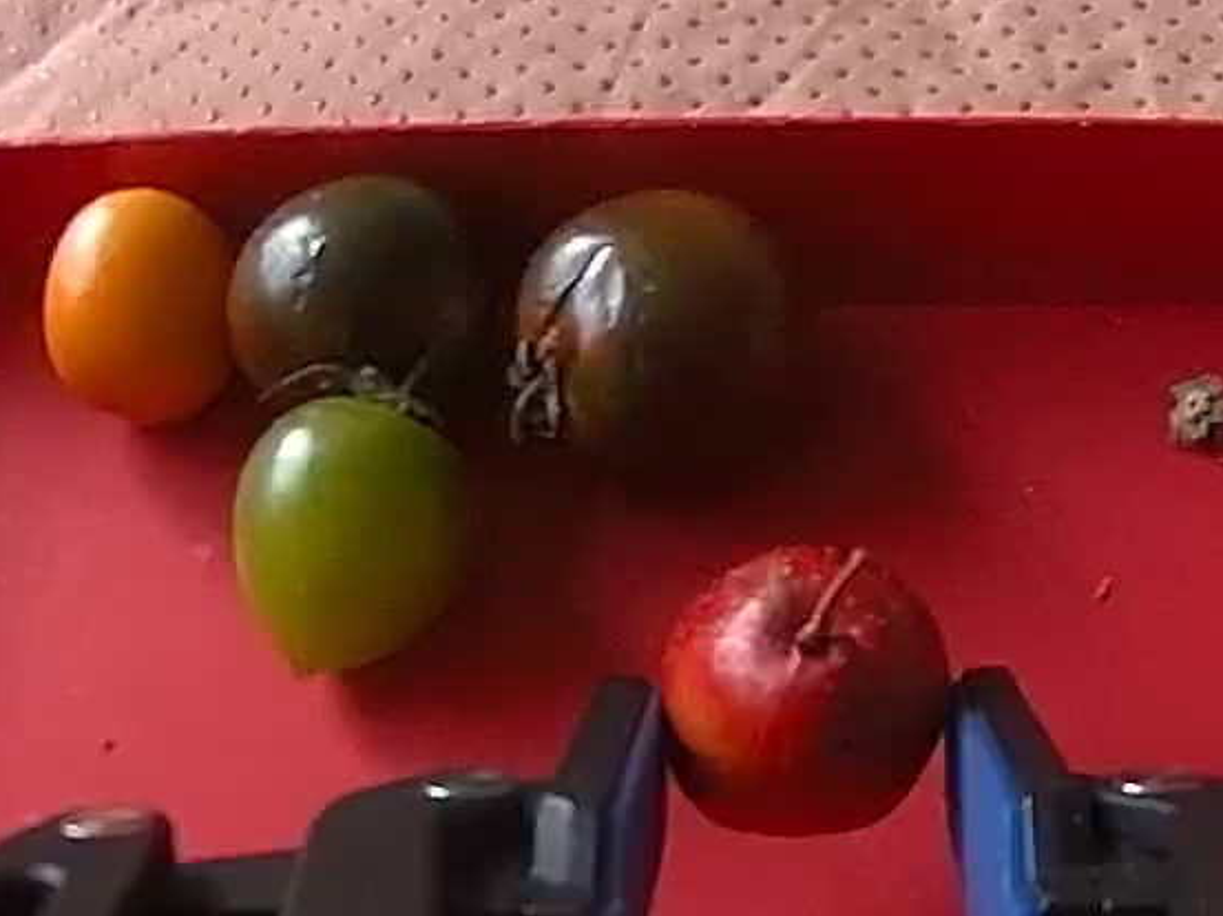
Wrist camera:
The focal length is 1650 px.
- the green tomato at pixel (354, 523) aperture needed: 3 cm.
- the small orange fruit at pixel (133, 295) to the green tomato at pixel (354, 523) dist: 5 cm.
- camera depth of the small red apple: 14 cm.
